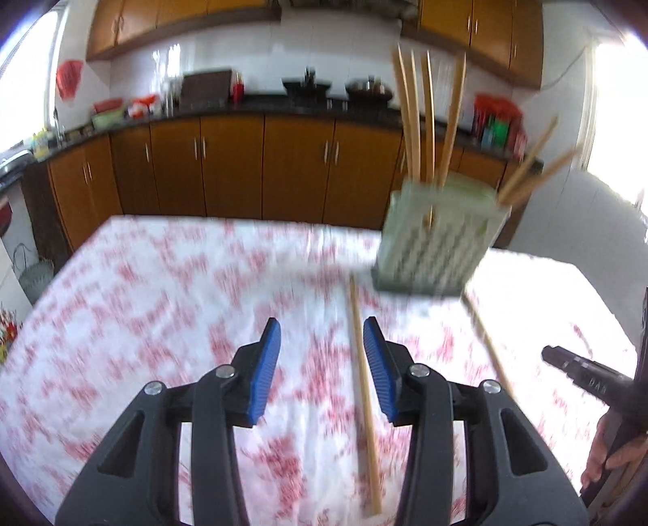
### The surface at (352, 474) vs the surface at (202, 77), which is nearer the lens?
the surface at (352, 474)

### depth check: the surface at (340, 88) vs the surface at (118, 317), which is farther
the surface at (340, 88)

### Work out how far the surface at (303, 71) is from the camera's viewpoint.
approximately 1398 millimetres

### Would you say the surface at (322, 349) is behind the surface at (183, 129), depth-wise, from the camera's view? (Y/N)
N

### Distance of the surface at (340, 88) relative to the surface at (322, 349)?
approximately 1860 millimetres

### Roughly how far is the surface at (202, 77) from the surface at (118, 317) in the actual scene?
approximately 1951 millimetres

